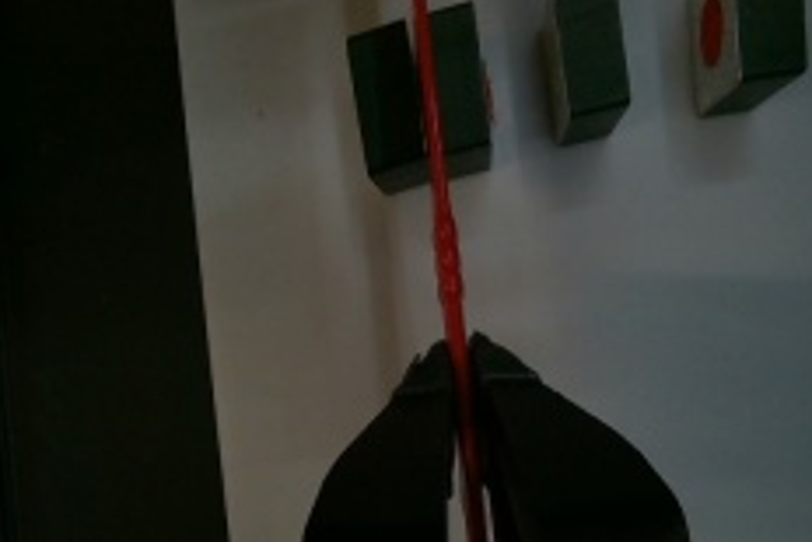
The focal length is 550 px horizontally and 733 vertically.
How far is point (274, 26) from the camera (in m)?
0.22
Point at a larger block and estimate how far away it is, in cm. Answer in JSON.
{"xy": [747, 12], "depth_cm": 17.0}
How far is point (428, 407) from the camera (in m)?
0.10
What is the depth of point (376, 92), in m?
0.18
